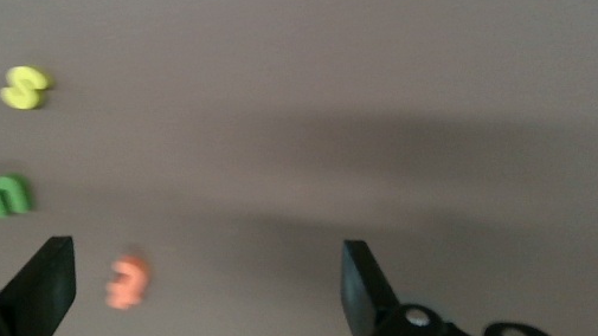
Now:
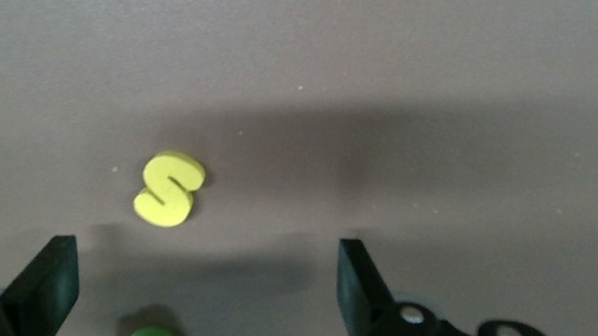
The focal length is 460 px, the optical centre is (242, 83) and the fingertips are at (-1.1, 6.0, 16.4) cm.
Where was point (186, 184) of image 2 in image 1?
[37, 84]
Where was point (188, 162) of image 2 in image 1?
[39, 72]
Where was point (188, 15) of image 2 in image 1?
out of view
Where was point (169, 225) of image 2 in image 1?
[23, 108]
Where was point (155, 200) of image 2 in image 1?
[14, 92]
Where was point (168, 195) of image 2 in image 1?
[24, 90]
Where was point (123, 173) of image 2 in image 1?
out of view
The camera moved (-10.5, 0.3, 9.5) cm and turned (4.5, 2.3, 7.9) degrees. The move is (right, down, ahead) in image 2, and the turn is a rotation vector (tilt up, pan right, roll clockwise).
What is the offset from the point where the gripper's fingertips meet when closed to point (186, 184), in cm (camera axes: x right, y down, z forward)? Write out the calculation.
In image 1: (37, 84)
Lens distortion: small
Without the rotation = (37, 84) rotated by (-4.5, -2.3, -7.9) degrees = (18, 151)
Parallax in x = 18 − 186 = -168 px
Pixels from centre = 18 − 242 = -224 px
Depth = (focal length × move right − pixels from centre × move ahead) / parallax = (460 × (-10.5) − (-224) × 9.5) / (-168) = (-4830 − (-2128)) / (-168) = -2702 / (-168) = 16.1 cm
Right of the camera = (x − centre x) × depth / focal length = (186 − 242) × 16.1 / 460 = -2.0 cm
Down from the camera = (y − centre y) × depth / focal length = (184 − 83) × 16.1 / 460 = 3.5 cm
From the fingertips = (right, down, depth) − fingertips = (-2.0, 3.5, 16.1) − (-1.1, 6.0, 16.4) = (-0.9, -2.5, -0.3) cm
Would the fingertips close on that exact spot? no
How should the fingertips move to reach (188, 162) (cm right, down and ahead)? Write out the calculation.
In image 1: (39, 72)
Lens distortion: small
Without the rotation = (39, 72) rotated by (-4.5, -2.3, -7.9) degrees = (19, 138)
Parallax in x = 19 − 188 = -169 px
Pixels from centre = 19 − 242 = -223 px
Depth = (focal length × move right − pixels from centre × move ahead) / parallax = (460 × (-10.5) − (-223) × 9.5) / (-169) = (-4830 − (-2118.5)) / (-169) = -2711.5 / (-169) = 16.0 cm
Right of the camera = (x − centre x) × depth / focal length = (188 − 242) × 16.0 / 460 = -1.9 cm
Down from the camera = (y − centre y) × depth / focal length = (162 − 83) × 16.0 / 460 = 2.7 cm
From the fingertips = (right, down, depth) − fingertips = (-1.9, 2.7, 16.0) − (-1.1, 6.0, 16.4) = (-0.8, -3.3, -0.4) cm
Would the fingertips close on that exact spot? no
